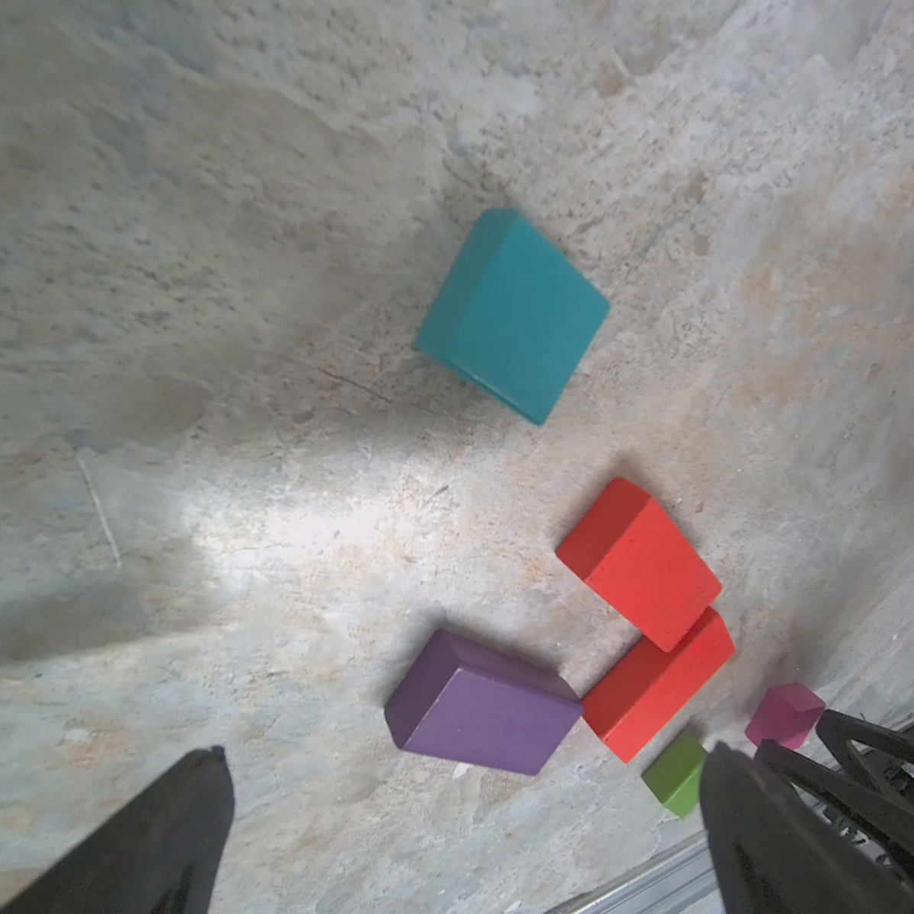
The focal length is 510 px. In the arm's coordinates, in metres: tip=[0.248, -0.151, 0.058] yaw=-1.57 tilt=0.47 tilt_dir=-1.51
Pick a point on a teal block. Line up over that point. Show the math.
Teal block: pixel (512, 317)
Spot straight below the gripper: (387, 612)
Offset right in the picture ≈ 0.025 m
Offset up in the picture ≈ 0.070 m
Picture right, in the arm's axes = (cos(yaw), sin(yaw)) = (cos(-1.57), sin(-1.57)) = (0.001, -1.000)
Picture up, in the arm's axes = (-sin(yaw), cos(yaw)) = (1.000, 0.001)
Move = offset right * picture right + offset up * picture up = 0.025 * (0.001, -1.000) + 0.070 * (1.000, 0.001) = (0.070, -0.025) m
New position = tip + move = (0.248, -0.151) + (0.070, -0.025) = (0.318, -0.176) m
Length of the move = sqrt(0.070^2 + (-0.025)^2) = 0.074 m
Lined up before the move (within 0.02 m)? 0.074 >= 0.02, so no
